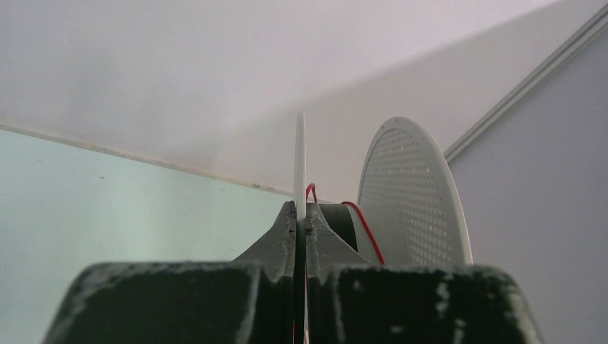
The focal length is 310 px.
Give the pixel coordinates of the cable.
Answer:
(367, 228)

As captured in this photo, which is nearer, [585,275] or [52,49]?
[52,49]

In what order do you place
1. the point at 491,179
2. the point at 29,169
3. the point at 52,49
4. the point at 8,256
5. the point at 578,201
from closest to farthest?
the point at 8,256, the point at 52,49, the point at 29,169, the point at 578,201, the point at 491,179

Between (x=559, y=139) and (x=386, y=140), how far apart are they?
0.812 m

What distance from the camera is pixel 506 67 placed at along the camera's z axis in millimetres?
781

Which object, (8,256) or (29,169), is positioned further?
(29,169)

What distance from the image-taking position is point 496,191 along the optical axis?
853 mm

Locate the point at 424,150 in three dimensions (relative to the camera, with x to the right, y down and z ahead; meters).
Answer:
(0.058, -0.011, 0.151)

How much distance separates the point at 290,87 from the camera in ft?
2.164

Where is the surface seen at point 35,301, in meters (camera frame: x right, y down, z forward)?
(-0.362, 0.172, 0.408)

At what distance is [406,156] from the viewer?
169mm

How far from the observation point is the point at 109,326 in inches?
1.19

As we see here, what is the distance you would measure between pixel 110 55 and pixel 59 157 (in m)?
0.218

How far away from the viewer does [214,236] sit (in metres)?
0.645

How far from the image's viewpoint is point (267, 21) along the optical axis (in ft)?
1.797

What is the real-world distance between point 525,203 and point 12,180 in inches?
42.72

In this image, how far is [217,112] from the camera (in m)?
0.655

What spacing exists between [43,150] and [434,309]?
729 millimetres
